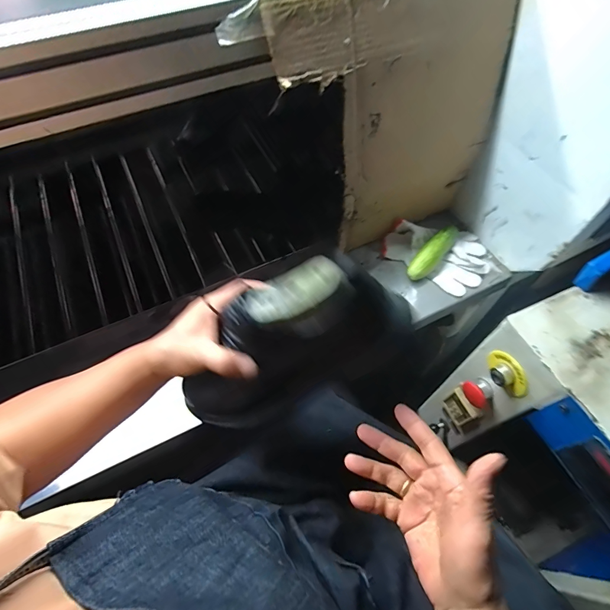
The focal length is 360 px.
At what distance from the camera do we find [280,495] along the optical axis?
464mm

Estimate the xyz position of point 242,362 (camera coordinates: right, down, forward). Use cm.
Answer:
(-5.9, 5.4, 34.2)

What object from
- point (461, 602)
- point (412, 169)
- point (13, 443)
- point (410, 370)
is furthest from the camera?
point (410, 370)

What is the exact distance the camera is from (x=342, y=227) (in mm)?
613

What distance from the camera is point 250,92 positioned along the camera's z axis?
829 mm

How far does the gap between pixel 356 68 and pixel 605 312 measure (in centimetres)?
40.7

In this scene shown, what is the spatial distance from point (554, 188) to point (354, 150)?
30.0 centimetres

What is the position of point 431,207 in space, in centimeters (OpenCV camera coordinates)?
(24.1, -18.7, 69.0)

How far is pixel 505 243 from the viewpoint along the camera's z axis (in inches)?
25.53

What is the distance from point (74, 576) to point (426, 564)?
25.9 cm

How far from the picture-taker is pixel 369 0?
39.5 cm

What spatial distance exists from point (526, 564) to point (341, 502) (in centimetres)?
21.3

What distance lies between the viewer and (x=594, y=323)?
1.347ft

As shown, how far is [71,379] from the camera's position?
0.384 metres

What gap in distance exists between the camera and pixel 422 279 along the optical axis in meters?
0.650

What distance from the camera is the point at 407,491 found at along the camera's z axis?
342 mm

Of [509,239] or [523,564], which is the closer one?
[523,564]

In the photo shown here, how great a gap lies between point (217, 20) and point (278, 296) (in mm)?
279

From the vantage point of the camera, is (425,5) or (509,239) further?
(509,239)

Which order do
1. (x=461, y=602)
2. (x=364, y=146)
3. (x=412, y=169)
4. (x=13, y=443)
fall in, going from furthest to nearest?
(x=412, y=169) > (x=364, y=146) > (x=13, y=443) > (x=461, y=602)

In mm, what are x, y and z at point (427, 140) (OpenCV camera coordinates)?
(181, -245, 537)

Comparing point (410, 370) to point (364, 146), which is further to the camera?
point (410, 370)

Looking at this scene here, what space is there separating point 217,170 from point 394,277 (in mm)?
758
